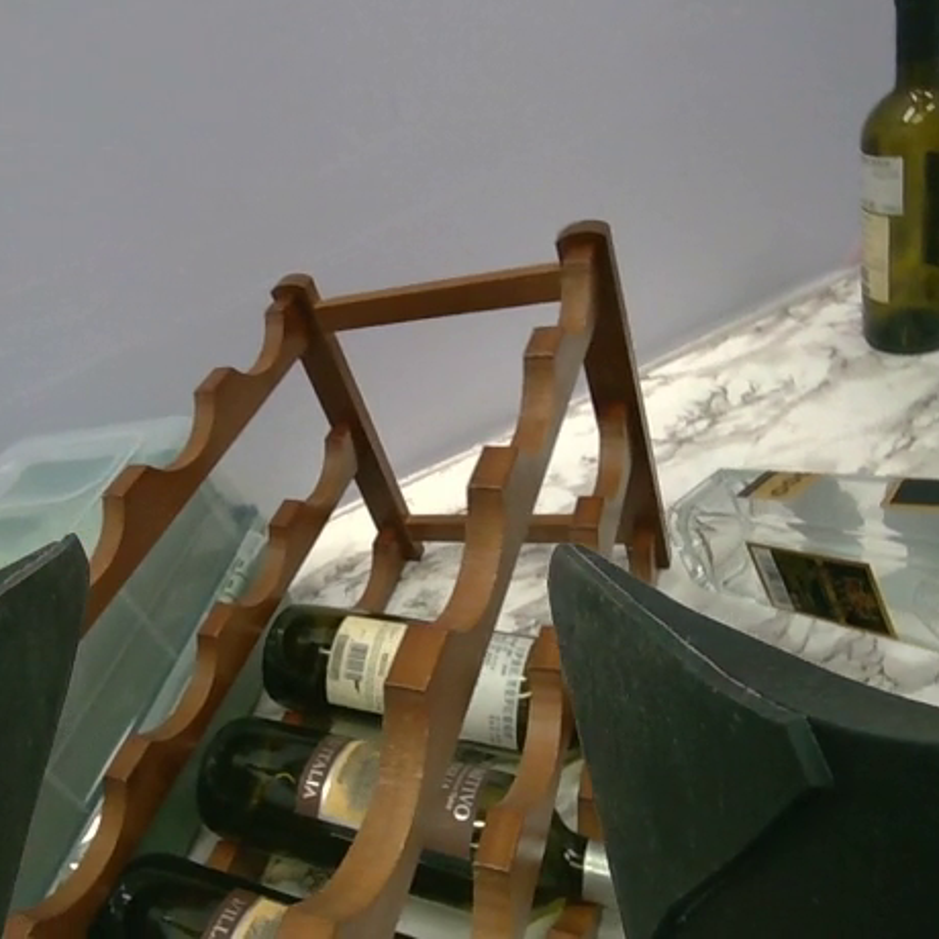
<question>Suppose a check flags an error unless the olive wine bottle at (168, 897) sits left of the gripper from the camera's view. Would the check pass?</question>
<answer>yes</answer>
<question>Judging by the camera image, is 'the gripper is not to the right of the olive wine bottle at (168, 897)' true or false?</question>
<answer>false</answer>
